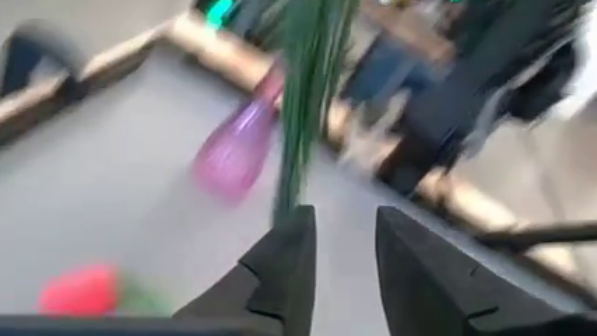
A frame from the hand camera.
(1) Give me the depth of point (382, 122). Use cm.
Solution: approximately 76.7 centimeters
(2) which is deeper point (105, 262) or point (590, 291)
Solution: point (590, 291)
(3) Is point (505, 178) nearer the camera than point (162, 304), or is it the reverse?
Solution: point (162, 304)
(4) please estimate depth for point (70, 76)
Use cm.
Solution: approximately 45.9 centimeters
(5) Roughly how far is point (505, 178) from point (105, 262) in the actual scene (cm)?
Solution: approximately 363.1 centimeters
